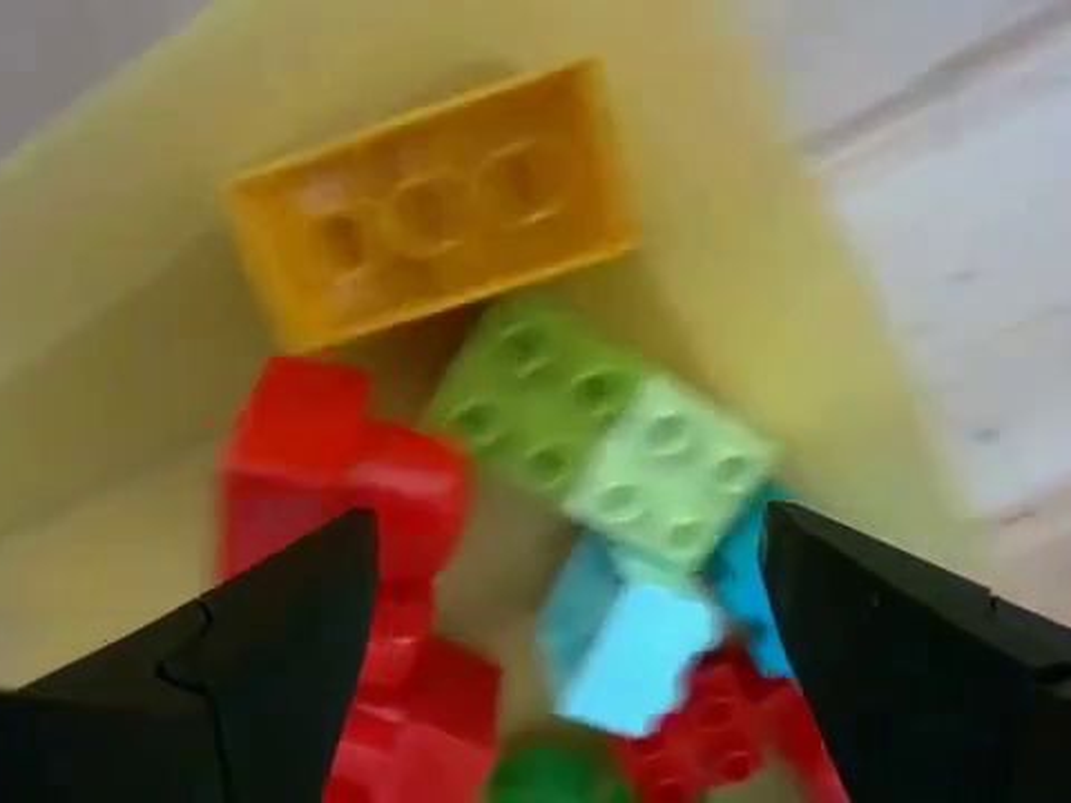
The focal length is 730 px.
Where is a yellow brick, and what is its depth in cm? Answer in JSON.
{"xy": [433, 201], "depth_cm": 12.0}
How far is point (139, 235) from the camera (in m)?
0.143
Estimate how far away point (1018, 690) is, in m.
0.060
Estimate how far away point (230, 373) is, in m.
0.152
